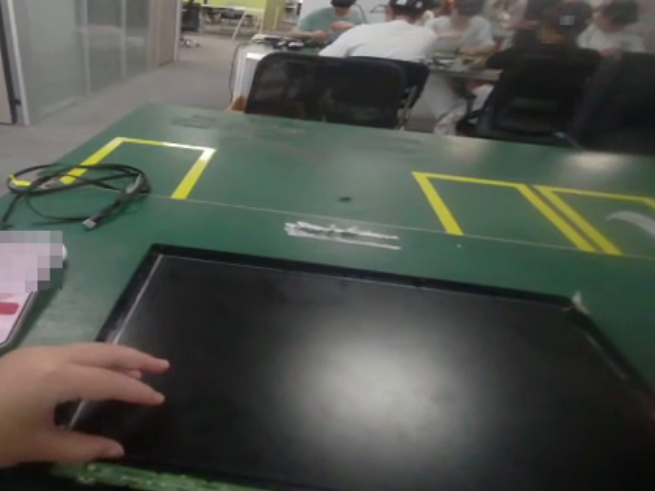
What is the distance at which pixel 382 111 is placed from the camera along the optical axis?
5.021ft

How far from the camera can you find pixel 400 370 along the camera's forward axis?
1471 mm

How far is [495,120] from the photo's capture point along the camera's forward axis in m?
2.67

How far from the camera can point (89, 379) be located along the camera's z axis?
269 millimetres

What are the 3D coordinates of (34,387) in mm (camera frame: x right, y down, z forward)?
(-155, 102, 245)

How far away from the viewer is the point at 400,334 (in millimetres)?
1391

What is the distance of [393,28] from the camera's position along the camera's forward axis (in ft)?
7.74

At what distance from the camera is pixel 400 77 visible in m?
1.45

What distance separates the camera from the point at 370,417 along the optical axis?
1557 millimetres

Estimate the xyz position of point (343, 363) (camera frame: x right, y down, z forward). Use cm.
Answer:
(3.0, 42.0, 143.1)

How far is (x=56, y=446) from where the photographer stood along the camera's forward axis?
26.3cm

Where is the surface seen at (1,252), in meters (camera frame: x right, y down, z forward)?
(-0.288, 0.012, 0.387)
